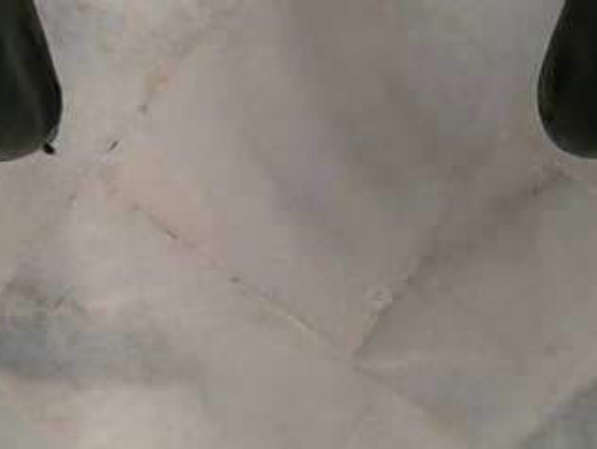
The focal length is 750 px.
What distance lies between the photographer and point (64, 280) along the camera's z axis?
626 millimetres

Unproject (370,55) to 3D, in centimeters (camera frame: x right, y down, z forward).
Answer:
(6.1, -14.3, 62.3)

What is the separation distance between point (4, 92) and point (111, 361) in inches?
23.04

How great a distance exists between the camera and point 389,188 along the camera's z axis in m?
0.641

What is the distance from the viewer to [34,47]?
0.086 m

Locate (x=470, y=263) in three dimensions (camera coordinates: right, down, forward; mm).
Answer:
(151, 35, 657)

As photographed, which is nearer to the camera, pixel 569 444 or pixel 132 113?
pixel 132 113

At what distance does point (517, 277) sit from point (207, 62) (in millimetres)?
330

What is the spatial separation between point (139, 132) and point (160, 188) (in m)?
0.050

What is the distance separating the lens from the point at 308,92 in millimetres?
623

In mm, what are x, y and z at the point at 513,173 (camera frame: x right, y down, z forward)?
(188, -44, 650)

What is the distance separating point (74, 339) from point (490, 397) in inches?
14.65

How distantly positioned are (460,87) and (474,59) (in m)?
0.027

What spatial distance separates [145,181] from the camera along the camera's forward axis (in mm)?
620

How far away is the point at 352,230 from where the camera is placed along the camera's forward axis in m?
0.642

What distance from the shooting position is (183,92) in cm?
61.3

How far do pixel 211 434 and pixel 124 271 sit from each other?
162 millimetres

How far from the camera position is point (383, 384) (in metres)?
0.663

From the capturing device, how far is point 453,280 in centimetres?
65.7

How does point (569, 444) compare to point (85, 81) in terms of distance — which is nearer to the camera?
point (85, 81)
